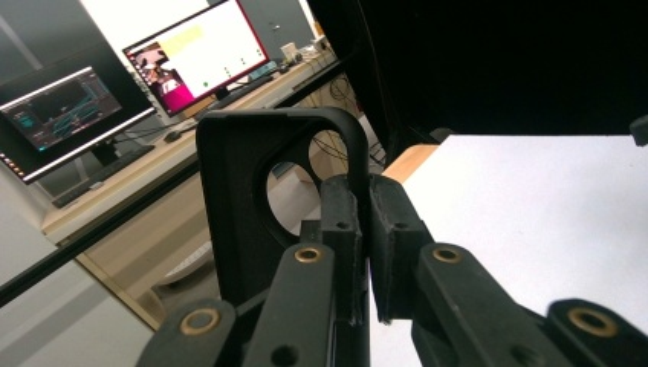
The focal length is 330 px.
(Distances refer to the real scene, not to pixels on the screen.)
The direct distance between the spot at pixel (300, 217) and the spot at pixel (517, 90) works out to 1.26 m.
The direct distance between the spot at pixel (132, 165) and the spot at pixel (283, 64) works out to 0.89 m.
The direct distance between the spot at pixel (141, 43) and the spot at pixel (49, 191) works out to 0.91 m.
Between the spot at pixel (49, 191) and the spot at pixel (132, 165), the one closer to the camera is the spot at pixel (132, 165).
